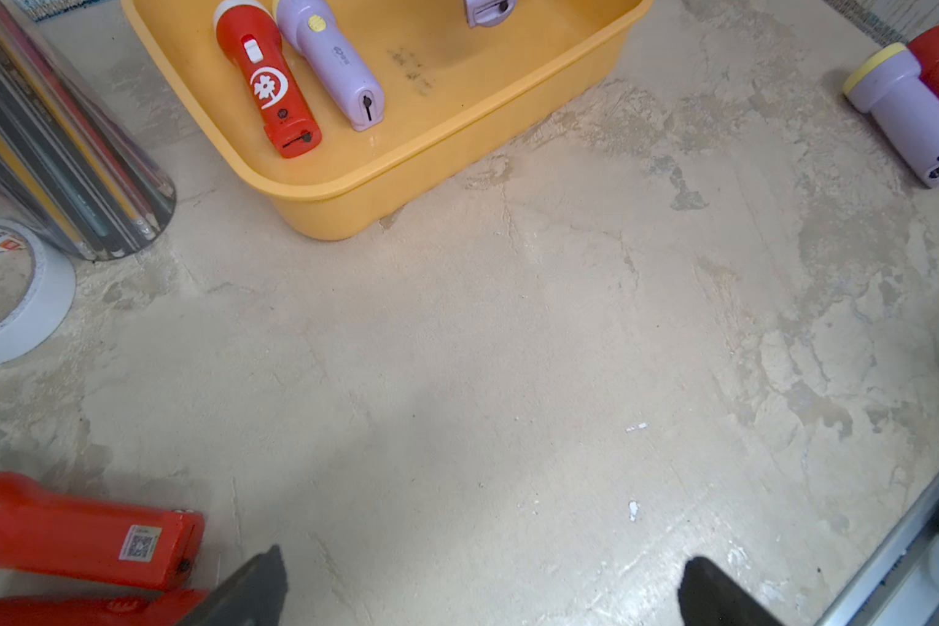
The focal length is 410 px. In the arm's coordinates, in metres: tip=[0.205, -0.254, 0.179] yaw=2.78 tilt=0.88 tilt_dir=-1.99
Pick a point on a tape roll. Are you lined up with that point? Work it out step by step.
Tape roll: pixel (27, 325)
Where the gripper would land if it went straight down: (470, 555)
Error right in the picture ≈ -0.282 m
Error up in the picture ≈ 0.126 m
Picture right, in the arm's axes = (cos(yaw), sin(yaw)) = (cos(2.78), sin(2.78)) = (-0.935, 0.354)
Picture up, in the arm's axes = (-sin(yaw), cos(yaw)) = (-0.354, -0.935)
Move = error right × picture right + error up × picture up = -0.282 × (-0.935, 0.354) + 0.126 × (-0.354, -0.935) = (0.219, -0.218) m
Goal = tip + move = (0.205, -0.254) + (0.219, -0.218) = (0.424, -0.472) m
Length of the move = √(0.219² + (-0.218)²) = 0.309 m
Lined up (within 0.02 m)? 0.309 ≥ 0.02, so no
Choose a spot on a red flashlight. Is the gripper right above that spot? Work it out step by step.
Red flashlight: pixel (249, 41)
Where the gripper would land if it went straight down: (470, 555)
Error right in the picture ≈ -0.173 m
Error up in the picture ≈ 0.332 m
Picture right, in the arm's axes = (cos(yaw), sin(yaw)) = (cos(2.78), sin(2.78)) = (-0.935, 0.354)
Picture up, in the arm's axes = (-sin(yaw), cos(yaw)) = (-0.354, -0.935)
Move = error right × picture right + error up × picture up = -0.173 × (-0.935, 0.354) + 0.332 × (-0.354, -0.935) = (0.044, -0.372) m
Goal = tip + move = (0.205, -0.254) + (0.044, -0.372) = (0.249, -0.626) m
Length of the move = √(0.044² + (-0.372)²) = 0.375 m
Lined up (within 0.02 m)? 0.375 ≥ 0.02, so no
